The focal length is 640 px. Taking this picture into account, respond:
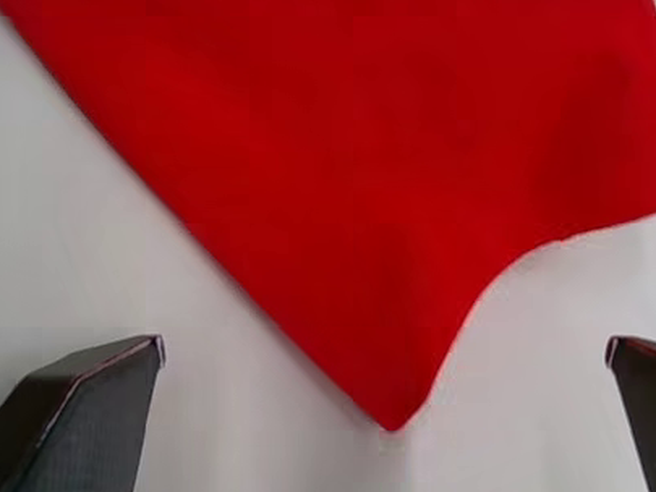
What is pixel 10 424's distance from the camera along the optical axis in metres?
0.064

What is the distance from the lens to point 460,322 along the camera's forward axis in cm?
12.4

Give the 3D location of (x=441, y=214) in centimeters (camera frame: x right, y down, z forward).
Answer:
(2.4, -0.6, 13.2)

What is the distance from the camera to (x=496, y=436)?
0.123 m

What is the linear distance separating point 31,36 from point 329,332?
73 mm

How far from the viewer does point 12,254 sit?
0.098m

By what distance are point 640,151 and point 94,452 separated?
0.136m

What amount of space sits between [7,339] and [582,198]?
123 millimetres

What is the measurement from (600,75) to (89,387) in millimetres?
137

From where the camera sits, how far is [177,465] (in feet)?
0.319

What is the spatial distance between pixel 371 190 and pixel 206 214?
0.033 metres

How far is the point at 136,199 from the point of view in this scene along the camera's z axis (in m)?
0.112

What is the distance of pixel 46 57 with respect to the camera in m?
0.113

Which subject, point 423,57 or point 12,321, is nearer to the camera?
point 12,321

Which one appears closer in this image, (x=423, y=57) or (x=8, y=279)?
(x=8, y=279)

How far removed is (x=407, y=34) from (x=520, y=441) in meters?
0.093

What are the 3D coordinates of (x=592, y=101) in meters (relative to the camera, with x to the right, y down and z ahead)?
(0.064, -0.035, 0.154)

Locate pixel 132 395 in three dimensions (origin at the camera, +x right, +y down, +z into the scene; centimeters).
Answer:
(-2.7, 2.1, 8.7)

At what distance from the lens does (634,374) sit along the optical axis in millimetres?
91

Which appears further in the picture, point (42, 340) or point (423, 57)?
point (423, 57)

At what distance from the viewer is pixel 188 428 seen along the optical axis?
0.101 meters
